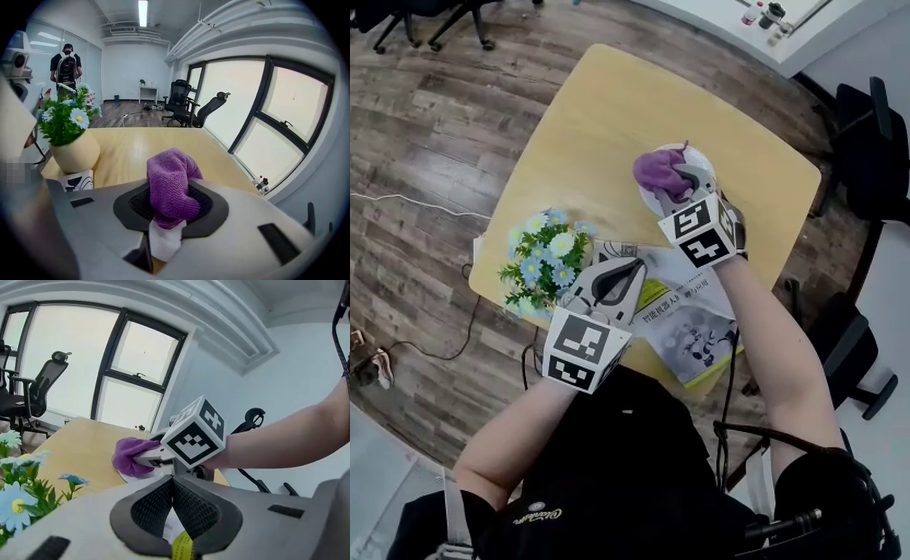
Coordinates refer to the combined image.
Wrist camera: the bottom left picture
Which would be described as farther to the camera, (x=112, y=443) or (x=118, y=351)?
(x=118, y=351)

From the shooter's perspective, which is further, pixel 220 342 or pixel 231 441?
pixel 220 342

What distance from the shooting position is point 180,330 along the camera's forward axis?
127.2 centimetres

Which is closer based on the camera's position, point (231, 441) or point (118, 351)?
point (231, 441)

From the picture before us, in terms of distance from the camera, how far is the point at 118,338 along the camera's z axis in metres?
1.121

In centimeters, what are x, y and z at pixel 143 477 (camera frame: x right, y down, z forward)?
(-7.9, 14.4, 24.8)

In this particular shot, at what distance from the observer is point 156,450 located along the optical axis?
19.9 centimetres

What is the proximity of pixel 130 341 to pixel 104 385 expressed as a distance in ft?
2.310

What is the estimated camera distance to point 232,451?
16.5cm

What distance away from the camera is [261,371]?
4.121ft

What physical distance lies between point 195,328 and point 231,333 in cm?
54.8

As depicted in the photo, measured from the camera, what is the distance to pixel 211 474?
0.213 metres

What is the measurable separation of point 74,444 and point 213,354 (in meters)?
1.633

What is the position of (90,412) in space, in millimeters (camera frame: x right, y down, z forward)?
(-1235, -116, 1355)

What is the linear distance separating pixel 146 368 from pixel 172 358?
0.386 meters

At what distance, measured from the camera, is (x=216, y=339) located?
123.4cm

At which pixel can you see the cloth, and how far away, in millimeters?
(129, 454), 217 millimeters

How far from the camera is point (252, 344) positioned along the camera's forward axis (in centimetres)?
120.2
